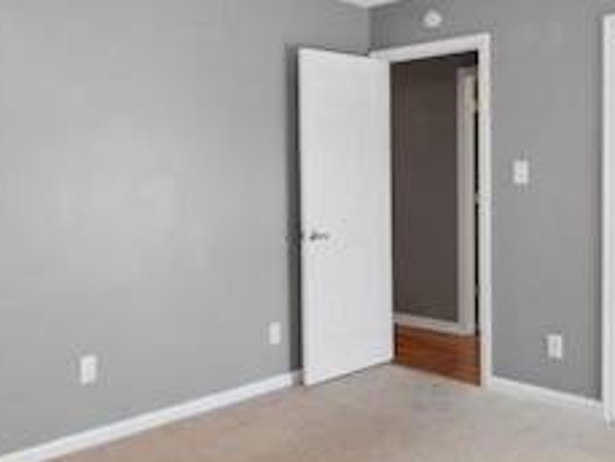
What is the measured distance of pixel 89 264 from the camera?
134 inches

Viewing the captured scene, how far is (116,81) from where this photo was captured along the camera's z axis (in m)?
3.44

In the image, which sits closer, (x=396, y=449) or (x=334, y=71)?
(x=396, y=449)

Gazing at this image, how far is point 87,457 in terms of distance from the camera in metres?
3.33

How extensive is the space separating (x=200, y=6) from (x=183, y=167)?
0.89 metres

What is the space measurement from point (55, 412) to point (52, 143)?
49.1 inches

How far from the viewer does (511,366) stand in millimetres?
4219

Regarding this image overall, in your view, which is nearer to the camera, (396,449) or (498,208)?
(396,449)

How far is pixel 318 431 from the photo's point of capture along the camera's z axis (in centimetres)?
367

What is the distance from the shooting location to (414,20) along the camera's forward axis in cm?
447

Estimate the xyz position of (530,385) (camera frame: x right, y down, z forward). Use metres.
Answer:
(1.26, 0.85, 4.16)

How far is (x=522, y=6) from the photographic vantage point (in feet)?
13.0

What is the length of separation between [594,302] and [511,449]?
959 millimetres

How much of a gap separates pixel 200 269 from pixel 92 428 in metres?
0.96

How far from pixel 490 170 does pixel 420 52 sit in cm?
91

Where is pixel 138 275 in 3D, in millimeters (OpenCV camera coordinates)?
(-869, 211, 3603)

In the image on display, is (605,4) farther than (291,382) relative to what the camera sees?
No

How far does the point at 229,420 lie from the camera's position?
12.5ft

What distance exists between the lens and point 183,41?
3.71 m

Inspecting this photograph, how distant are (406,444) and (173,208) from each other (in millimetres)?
1661

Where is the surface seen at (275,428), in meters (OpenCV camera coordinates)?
(-0.17, 0.98, 3.69)
